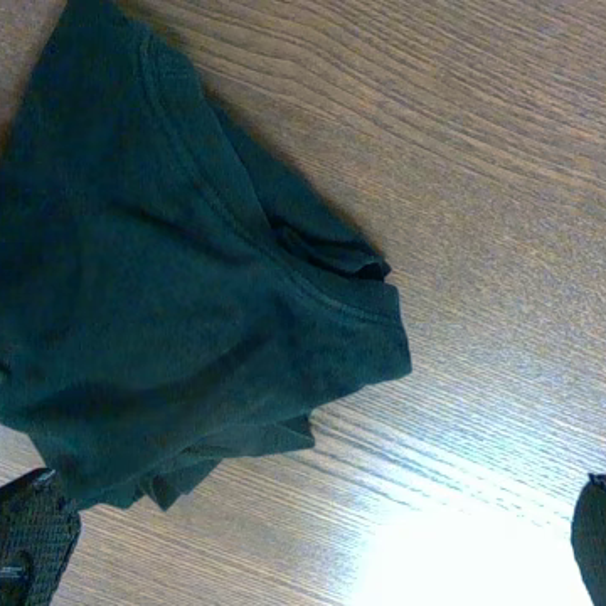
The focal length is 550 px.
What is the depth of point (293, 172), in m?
0.263
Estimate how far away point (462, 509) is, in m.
0.286
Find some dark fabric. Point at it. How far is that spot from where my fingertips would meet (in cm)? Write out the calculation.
Where the fingertips would meet: at (322, 501), depth ~ 9.5 cm
Dark fabric: at (177, 297), depth ~ 25.9 cm
Forward = object depth - fingertip depth = 25.9 - 9.5 = 16.4 cm
Right of the fingertips ~ -6.9 cm
Down from the fingertips ~ -3.7 cm
Straight-line distance = sqrt(forward**2 + right**2 + down**2) = sqrt(16.4**2 + (-6.9)**2 + (-3.7)**2) = 18.2 cm
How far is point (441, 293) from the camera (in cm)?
27.1
